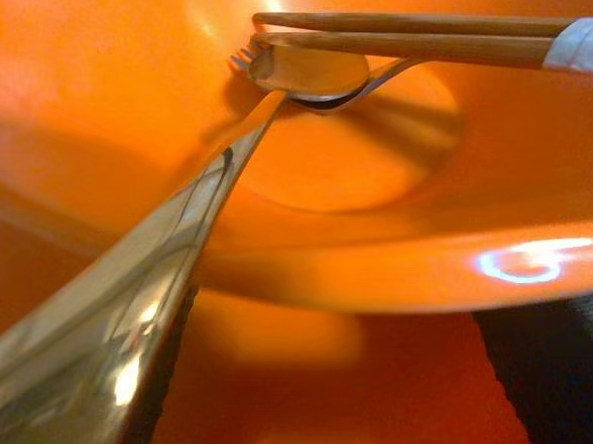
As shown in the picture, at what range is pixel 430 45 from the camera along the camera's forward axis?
0.326 feet

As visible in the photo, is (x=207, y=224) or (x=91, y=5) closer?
(x=207, y=224)

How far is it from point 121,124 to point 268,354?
0.081 meters

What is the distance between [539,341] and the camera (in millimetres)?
66

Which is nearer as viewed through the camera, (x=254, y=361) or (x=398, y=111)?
(x=254, y=361)

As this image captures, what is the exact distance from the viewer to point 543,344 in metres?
0.065

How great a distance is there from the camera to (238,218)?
10.5 cm

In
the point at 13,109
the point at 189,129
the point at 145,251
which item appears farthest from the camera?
the point at 189,129

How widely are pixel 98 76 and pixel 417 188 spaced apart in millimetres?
104

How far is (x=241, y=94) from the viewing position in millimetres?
146

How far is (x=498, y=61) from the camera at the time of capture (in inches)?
3.47

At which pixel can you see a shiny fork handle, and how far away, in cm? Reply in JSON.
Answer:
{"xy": [140, 306], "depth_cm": 5.7}

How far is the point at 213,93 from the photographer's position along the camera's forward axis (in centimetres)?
14.5

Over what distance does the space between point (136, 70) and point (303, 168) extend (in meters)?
0.063

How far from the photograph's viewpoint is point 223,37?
0.151 metres

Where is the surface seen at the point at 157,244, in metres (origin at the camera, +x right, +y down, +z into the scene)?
(-0.021, 0.003, 0.061)

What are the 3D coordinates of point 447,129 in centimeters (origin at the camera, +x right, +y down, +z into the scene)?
(5.3, -3.2, 14.2)

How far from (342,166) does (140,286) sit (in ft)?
0.296
